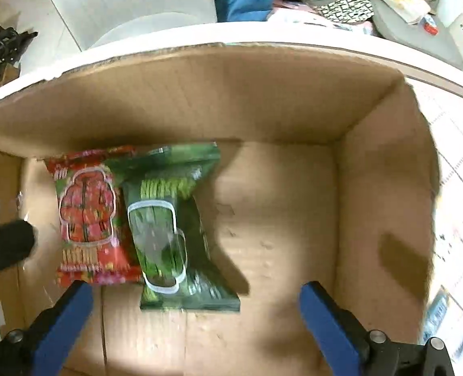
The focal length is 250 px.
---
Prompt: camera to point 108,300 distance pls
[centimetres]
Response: 17.8 cm

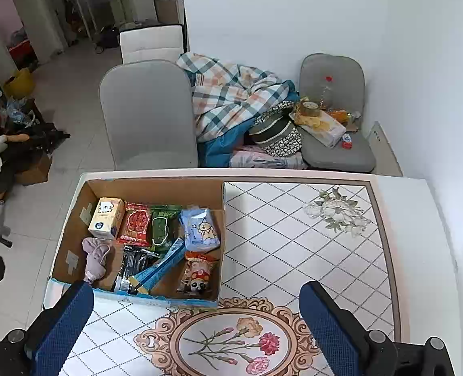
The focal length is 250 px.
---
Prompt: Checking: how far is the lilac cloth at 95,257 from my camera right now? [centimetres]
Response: 45.2 cm

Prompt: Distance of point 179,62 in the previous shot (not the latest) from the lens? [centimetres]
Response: 9.6 cm

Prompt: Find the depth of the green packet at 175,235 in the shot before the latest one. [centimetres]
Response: 13.5 cm

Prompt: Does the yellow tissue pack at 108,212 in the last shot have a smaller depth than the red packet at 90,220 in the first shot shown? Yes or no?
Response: no

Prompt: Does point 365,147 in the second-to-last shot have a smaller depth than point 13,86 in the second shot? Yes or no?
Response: yes

